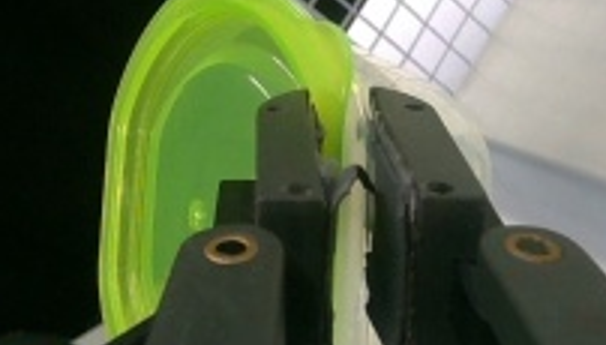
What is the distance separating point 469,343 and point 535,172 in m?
0.322

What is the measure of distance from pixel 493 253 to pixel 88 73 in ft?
3.910

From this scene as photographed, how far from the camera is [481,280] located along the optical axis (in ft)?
0.238

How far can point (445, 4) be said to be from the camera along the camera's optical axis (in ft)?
1.685

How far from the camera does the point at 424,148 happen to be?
0.092 metres

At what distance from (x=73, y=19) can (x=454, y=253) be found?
1164mm

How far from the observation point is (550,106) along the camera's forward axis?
0.372m

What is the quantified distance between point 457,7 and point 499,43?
0.082 meters

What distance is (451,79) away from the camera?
46.8 cm

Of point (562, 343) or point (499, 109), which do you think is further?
point (499, 109)

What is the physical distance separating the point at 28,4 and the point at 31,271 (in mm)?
504

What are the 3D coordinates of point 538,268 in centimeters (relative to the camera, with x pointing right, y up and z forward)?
(2.4, -1.0, 7.0)

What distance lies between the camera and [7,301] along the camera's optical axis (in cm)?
124.5

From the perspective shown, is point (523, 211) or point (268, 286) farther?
point (523, 211)

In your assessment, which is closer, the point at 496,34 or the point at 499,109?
the point at 499,109

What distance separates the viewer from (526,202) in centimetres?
37.6

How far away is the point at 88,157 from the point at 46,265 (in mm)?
224

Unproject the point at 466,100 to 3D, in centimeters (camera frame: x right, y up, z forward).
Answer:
(10.7, 4.8, 42.6)

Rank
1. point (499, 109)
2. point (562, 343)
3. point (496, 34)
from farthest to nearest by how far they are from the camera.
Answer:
1. point (496, 34)
2. point (499, 109)
3. point (562, 343)

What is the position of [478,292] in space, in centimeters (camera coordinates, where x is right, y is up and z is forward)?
(1.9, -1.3, 7.4)

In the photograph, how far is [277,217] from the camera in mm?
81

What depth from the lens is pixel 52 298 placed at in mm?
1282

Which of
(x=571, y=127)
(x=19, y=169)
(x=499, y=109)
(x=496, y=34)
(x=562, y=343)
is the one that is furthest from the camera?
(x=19, y=169)
